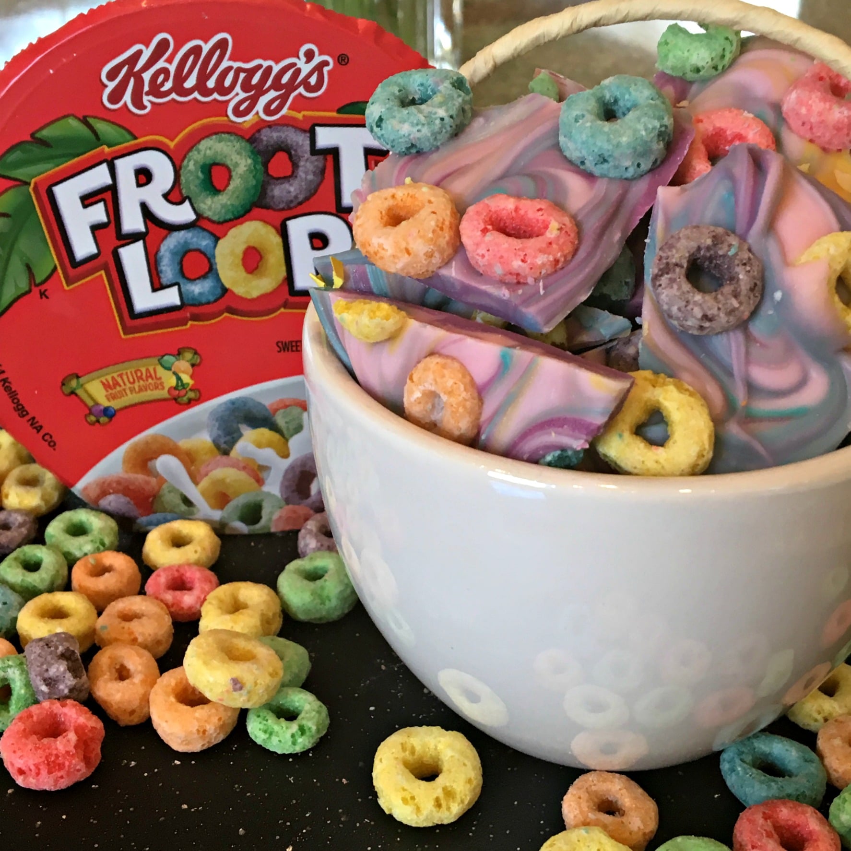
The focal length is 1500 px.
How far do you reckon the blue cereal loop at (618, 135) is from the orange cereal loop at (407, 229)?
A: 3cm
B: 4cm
A
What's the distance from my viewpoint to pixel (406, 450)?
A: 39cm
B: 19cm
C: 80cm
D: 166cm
B
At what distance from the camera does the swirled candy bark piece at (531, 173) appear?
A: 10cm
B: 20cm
B
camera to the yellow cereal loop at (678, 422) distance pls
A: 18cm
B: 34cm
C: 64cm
A
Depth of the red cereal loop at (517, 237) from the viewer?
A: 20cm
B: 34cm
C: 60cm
A
